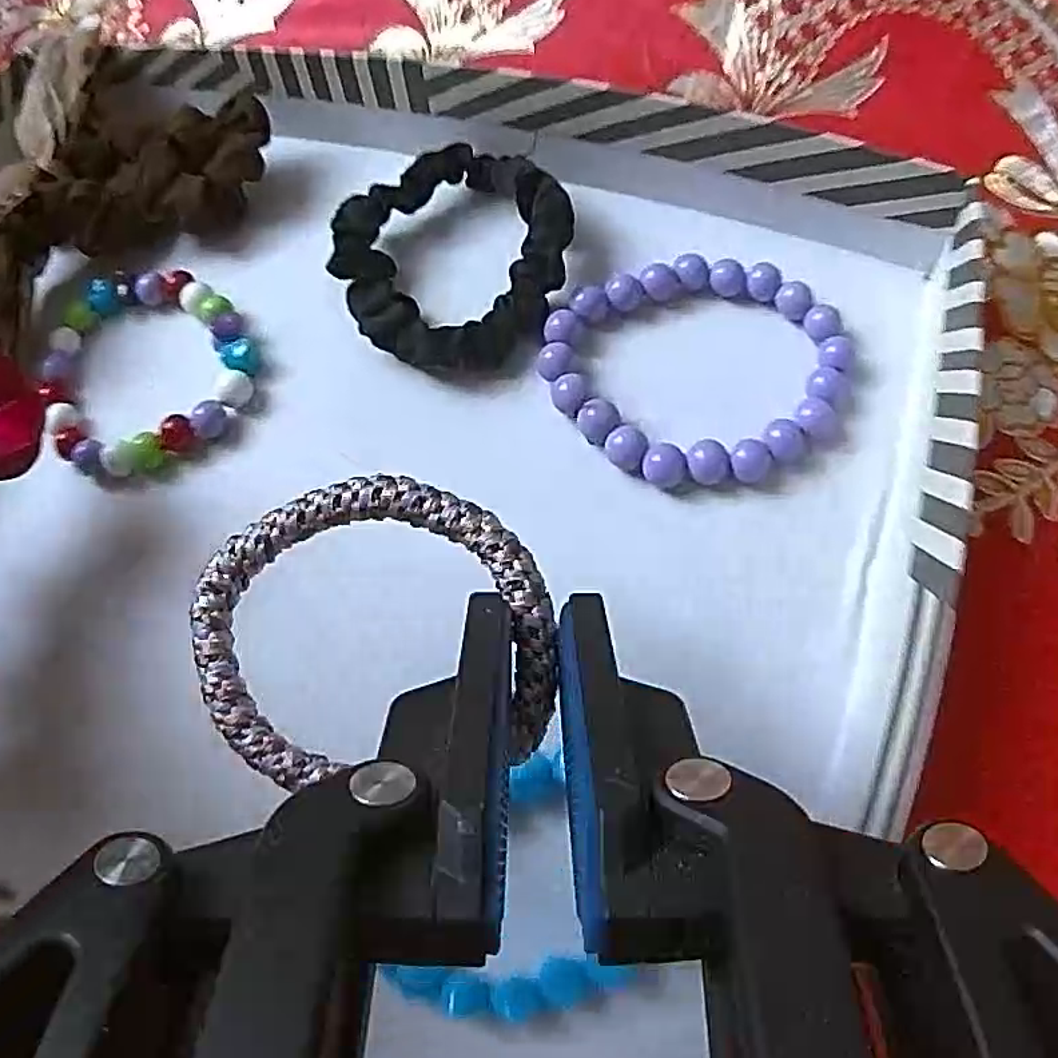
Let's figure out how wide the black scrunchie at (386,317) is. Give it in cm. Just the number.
6.1

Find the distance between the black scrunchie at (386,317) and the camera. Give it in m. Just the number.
0.194

